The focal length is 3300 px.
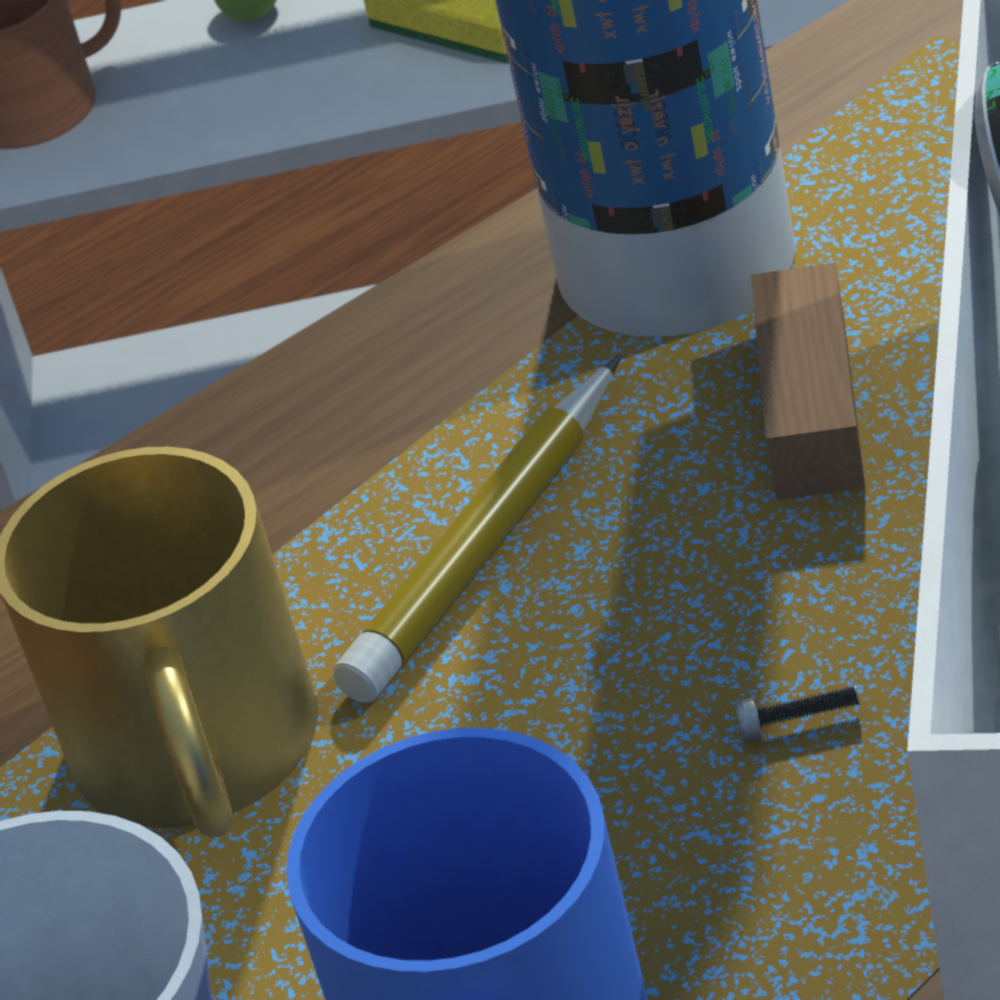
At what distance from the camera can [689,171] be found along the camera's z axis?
97.6 centimetres

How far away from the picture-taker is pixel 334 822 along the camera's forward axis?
76.8 cm

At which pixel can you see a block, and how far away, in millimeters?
(806, 382), 950 millimeters

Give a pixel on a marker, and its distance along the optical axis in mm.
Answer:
(468, 542), 942 mm

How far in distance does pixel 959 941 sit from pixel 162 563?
0.280m

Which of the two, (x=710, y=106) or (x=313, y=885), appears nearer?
(x=313, y=885)

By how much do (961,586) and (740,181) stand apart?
233 mm

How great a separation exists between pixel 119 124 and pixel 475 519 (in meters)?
1.182

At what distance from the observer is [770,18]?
2.035 m

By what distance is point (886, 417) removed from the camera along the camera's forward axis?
0.969 meters

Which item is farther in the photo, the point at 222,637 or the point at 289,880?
the point at 222,637

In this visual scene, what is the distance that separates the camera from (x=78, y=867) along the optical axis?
2.626 ft

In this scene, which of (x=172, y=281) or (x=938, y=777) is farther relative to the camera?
(x=172, y=281)

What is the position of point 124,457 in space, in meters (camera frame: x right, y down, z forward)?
(-0.102, -0.012, 0.899)

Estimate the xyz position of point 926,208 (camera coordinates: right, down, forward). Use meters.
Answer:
(0.134, -0.092, 1.039)

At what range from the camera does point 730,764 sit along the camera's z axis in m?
0.877

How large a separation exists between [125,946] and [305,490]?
0.712 feet

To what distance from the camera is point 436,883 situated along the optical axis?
31.54 inches

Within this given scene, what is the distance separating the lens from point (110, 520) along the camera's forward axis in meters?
0.912
